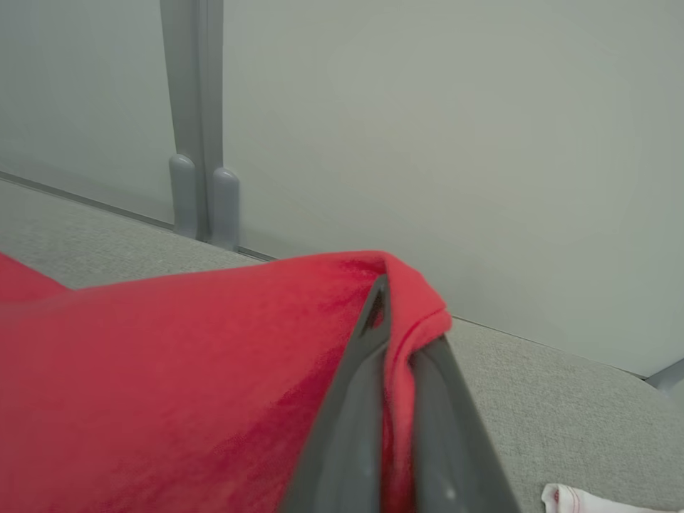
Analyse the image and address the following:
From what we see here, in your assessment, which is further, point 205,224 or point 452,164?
point 205,224

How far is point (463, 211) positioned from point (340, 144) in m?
0.197

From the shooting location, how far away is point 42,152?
0.612 m

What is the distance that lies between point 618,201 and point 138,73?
0.657m

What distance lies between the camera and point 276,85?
444mm

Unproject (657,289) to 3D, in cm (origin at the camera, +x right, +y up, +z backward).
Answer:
(51.1, -5.4, -50.8)

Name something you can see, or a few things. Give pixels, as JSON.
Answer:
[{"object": "red garment", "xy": [142, 385]}]

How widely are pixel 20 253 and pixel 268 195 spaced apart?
0.347 m

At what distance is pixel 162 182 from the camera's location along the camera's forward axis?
0.600 meters

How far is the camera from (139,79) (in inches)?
19.15

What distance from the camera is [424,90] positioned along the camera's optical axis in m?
0.401

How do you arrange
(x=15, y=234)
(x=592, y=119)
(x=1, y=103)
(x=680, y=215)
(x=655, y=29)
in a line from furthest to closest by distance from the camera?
(x=1, y=103) → (x=680, y=215) → (x=592, y=119) → (x=655, y=29) → (x=15, y=234)

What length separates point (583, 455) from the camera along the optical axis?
0.233 m

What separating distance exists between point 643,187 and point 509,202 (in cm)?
16.7

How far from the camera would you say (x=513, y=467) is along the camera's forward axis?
21.4 cm

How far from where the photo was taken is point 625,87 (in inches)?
13.47

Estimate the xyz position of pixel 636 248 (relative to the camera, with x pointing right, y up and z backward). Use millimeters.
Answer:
(434, 12, -467)

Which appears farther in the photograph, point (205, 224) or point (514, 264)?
point (205, 224)
